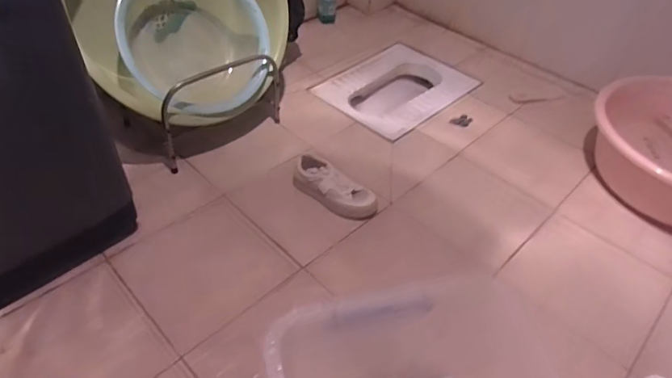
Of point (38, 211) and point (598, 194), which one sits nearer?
point (38, 211)

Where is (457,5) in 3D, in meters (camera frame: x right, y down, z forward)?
(0.475, -0.718, 1.817)

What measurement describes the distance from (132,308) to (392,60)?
3.958 ft

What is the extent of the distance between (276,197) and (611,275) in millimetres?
794

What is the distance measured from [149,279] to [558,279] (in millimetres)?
881

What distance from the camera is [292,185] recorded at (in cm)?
120.1

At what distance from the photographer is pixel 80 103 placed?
0.81m

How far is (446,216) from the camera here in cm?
117.8

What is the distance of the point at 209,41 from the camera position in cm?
118.6

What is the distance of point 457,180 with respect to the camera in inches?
49.34

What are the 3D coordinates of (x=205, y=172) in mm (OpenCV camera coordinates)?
(-347, -44, 1236)

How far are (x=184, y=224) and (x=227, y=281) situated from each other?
0.21 m

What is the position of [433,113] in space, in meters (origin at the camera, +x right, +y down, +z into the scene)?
(0.302, -0.234, 1.442)

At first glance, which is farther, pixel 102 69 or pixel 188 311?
pixel 102 69

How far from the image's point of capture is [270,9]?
1.23m

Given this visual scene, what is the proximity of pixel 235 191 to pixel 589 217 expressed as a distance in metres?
0.89

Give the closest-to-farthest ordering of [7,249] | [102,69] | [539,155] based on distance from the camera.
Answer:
[7,249]
[102,69]
[539,155]

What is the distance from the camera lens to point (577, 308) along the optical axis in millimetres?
976

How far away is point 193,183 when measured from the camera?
1.22m

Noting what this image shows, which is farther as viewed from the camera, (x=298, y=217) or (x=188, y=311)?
(x=298, y=217)

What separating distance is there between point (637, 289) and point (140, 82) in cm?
122.0

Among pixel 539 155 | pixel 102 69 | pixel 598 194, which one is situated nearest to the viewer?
pixel 102 69

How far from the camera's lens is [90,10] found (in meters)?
1.08
